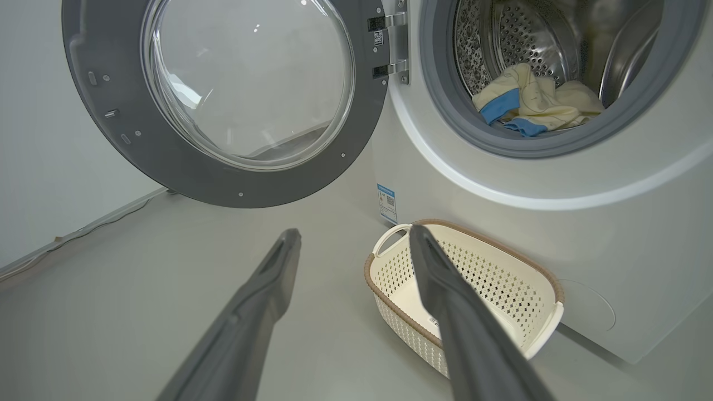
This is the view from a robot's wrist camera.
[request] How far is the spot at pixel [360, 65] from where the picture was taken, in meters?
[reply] 0.465
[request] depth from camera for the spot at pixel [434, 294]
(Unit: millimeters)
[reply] 88
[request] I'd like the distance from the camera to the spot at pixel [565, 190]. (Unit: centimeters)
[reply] 39.9
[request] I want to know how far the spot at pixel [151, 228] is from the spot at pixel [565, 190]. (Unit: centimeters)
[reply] 122.3
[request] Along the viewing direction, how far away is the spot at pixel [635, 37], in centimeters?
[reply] 49.4
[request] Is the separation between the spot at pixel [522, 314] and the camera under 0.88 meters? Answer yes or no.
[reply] Yes
